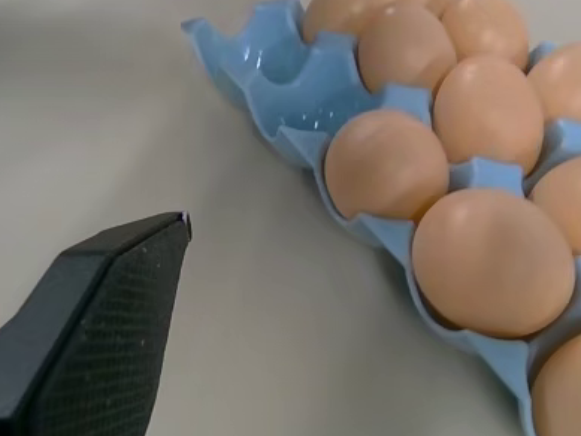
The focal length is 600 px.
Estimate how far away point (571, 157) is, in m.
0.217
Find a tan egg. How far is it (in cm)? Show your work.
Pixel: (493, 265)
Edge pixels: (413, 239), (572, 285)
Size in pixels = sqrt((572 - 413)^2 + (285 - 239)^2) = 166 px
Real size: about 4.7 cm
Depth = focal length * real size / size in pixels = 600 * 4.7 / 166 = 17.0 cm
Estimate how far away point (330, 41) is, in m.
0.245
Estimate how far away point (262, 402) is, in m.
0.170
